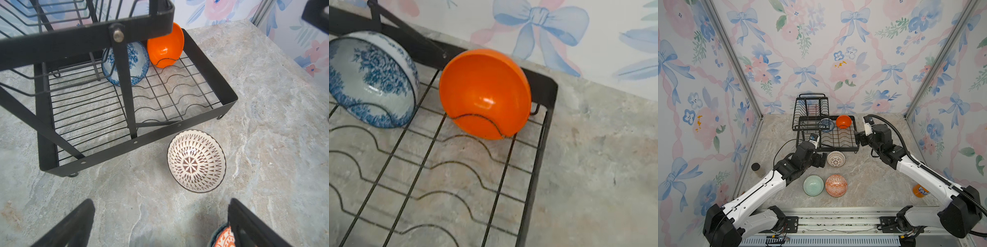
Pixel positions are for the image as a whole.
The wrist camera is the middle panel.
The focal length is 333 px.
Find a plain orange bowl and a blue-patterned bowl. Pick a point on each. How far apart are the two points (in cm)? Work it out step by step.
Plain orange bowl: pixel (484, 93), depth ≈ 41.3 cm
Blue-patterned bowl: pixel (367, 80), depth ≈ 42.1 cm
Offset in the image plane ≈ 14.8 cm
Depth offset = 42.1 − 41.3 = 0.8 cm
Total distance = √(offset in the image plane² + depth offset²) = √(14.8² + 0.8²) = 14.8 cm
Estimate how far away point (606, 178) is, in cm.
42.4
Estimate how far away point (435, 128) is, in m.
0.417
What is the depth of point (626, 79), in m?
0.519
